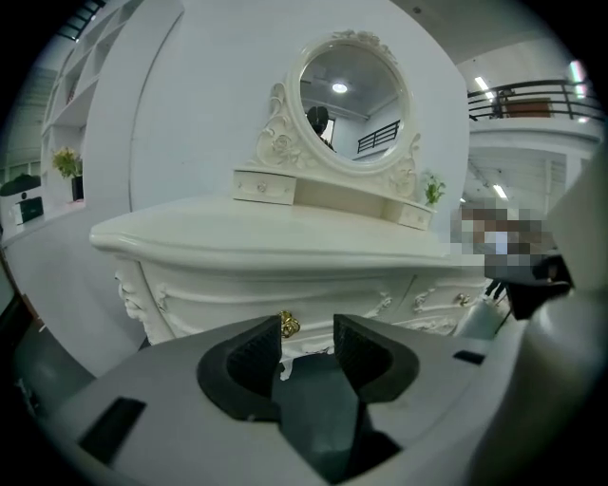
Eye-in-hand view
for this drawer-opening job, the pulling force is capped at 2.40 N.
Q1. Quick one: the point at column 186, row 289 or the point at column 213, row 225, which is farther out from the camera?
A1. the point at column 213, row 225

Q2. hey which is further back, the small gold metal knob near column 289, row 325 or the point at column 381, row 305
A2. the point at column 381, row 305

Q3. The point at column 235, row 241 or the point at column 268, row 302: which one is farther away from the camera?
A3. the point at column 268, row 302

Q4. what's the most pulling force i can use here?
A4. you can pull with up to 2.40 N.

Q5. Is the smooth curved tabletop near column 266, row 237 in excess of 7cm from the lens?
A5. yes

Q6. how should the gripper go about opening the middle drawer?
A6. close the jaws gently around the knob and pull straight out slowly so the finish doesn't get scratched.

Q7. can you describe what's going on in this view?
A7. a gripper with dark jaws is facing a cream dressing table with drawers and a mirror on top, set against a pale wall. there's a shelf with a plant off to the left, and a railing of an upper level shows at the upper right. part of the right side is pixelated.

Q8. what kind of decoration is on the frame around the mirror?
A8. it has raised, carved-looking floral and scroll shapes.

